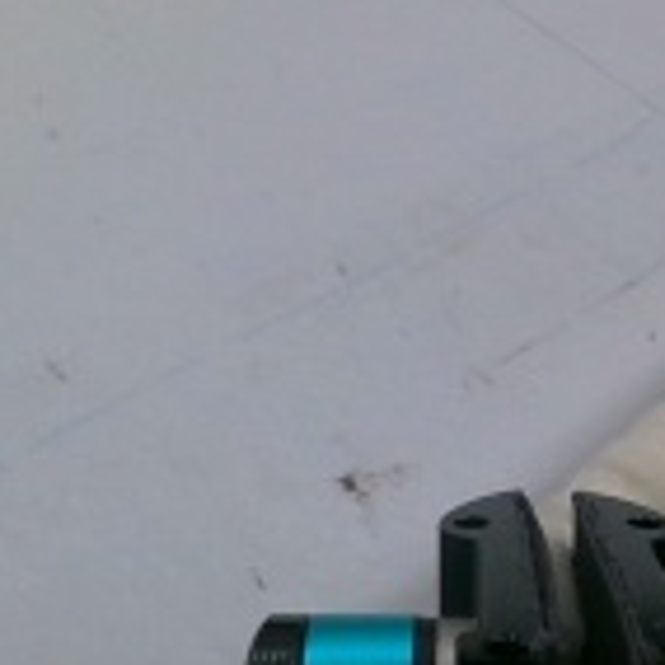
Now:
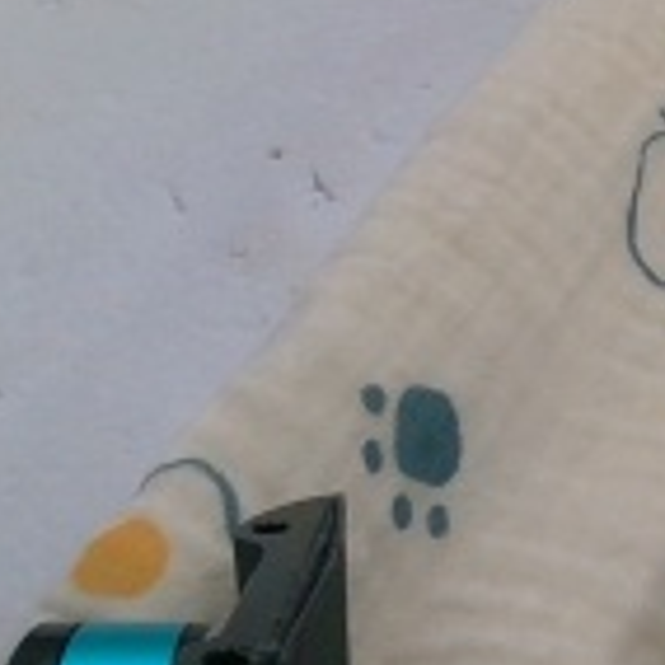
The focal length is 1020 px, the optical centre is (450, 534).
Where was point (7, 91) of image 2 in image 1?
[429, 453]
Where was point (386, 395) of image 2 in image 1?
out of view
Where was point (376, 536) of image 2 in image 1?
out of view
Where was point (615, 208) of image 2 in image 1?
out of view
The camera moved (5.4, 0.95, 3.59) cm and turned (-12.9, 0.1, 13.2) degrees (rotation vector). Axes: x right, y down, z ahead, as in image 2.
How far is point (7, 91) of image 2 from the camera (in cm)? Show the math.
In image 1: (429, 453)
Lens distortion: small
Corrected for the turn = (429, 453) rotated by (12.9, -0.1, -13.2) degrees = (380, 223)
Shift in x = 380 - 7 = 373 px
Pixels from centre = 380 - 450 = -70 px
Depth = (focal length · move right - pixels from centre · move ahead) / shift = (1020 · 5.4 - (-70) · 3.59) / 373 = (5508 - (-251.3)) / 373 = 5759.3 / 373 = 15.4 cm
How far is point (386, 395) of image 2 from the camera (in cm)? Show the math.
In image 1: out of view, so can't triangulate
Estimated depth ≈ 13.1 cm
